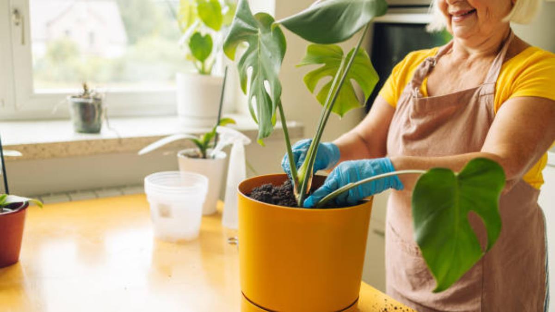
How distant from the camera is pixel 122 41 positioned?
197 cm

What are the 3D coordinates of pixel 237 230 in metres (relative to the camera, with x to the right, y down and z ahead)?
(-0.11, 0.20, 1.43)

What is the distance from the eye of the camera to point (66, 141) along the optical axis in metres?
1.57

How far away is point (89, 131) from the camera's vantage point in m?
1.67

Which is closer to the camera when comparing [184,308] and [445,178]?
[445,178]

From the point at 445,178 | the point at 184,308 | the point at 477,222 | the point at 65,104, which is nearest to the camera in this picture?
the point at 445,178

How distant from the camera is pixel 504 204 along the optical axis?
48.5 inches

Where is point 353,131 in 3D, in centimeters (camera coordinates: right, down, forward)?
(21, -7, 146)

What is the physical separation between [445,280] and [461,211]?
0.26 feet

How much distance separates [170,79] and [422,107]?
1.14 m

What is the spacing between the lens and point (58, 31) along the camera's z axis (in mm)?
1841

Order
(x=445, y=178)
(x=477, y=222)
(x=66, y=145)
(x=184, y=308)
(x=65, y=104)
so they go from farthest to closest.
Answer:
(x=65, y=104) → (x=66, y=145) → (x=477, y=222) → (x=184, y=308) → (x=445, y=178)

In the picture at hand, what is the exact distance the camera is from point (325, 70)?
1041 millimetres

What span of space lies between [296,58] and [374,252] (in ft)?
2.78

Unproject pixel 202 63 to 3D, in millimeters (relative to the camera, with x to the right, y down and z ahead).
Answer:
(-253, -313, 1792)

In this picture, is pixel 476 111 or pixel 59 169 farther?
pixel 59 169

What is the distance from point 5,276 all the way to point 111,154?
2.34ft

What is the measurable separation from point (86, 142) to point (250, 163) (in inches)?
24.0

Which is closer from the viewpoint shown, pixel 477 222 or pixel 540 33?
pixel 477 222

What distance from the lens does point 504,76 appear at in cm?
118

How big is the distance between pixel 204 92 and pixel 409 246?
884 mm

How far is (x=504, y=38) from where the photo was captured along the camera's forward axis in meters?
1.24

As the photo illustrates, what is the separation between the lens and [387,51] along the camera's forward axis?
6.86 feet
